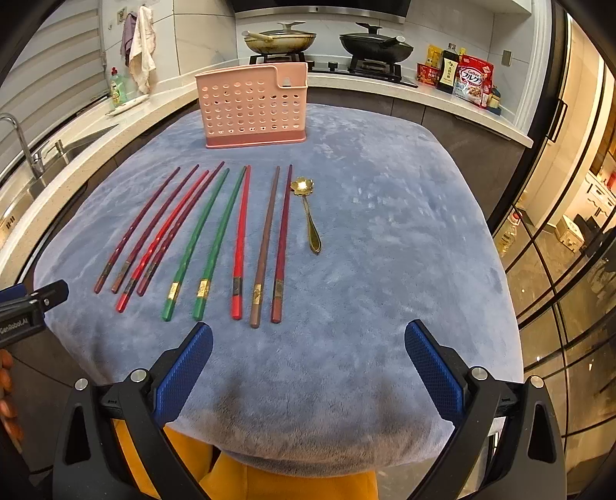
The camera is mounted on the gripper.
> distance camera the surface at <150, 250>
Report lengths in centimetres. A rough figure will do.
Looks like 23 centimetres.
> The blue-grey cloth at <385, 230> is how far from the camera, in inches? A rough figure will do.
Close to 10 inches.
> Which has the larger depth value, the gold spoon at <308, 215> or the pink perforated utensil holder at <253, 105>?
The pink perforated utensil holder lies farther out.
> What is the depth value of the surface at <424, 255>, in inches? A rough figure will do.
I'd say 10 inches.
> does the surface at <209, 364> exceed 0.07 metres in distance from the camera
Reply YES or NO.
YES.
